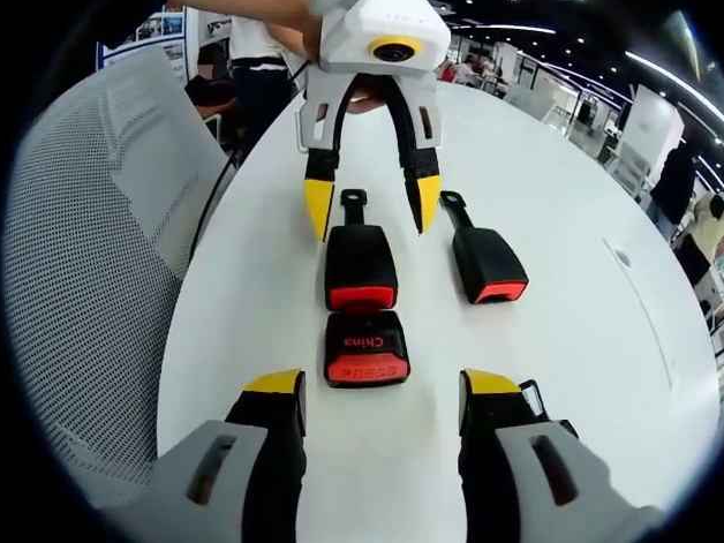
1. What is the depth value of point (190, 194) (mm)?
246 millimetres from the camera.
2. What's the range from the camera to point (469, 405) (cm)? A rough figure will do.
It's about 8 centimetres away.
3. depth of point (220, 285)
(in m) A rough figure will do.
0.19 metres, roughly.
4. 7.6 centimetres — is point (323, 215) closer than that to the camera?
No
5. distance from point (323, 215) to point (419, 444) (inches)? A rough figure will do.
Around 7 inches, point to point.
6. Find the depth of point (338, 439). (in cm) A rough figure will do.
Close to 12 centimetres.
